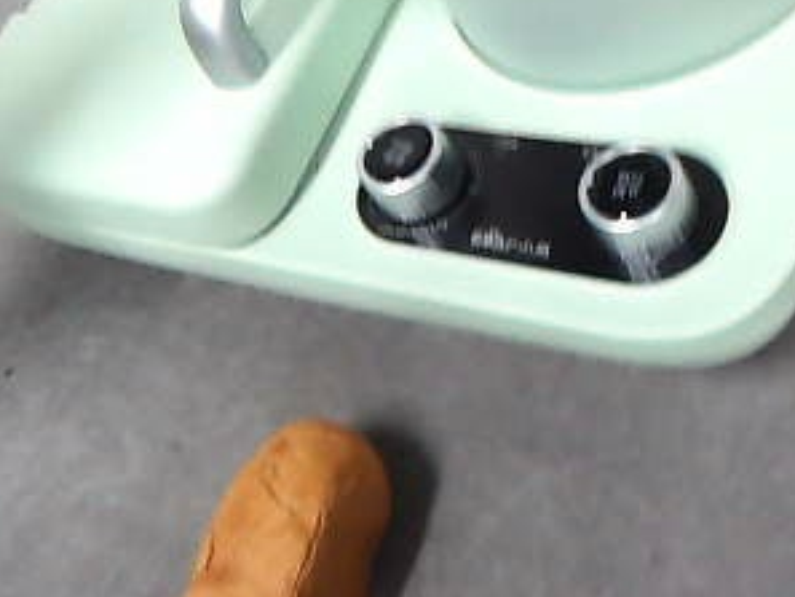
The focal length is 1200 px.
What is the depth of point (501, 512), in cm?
40.8
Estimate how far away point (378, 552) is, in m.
0.421
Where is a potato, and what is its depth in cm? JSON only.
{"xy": [279, 592], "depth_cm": 37.6}
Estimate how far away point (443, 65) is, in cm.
45.3
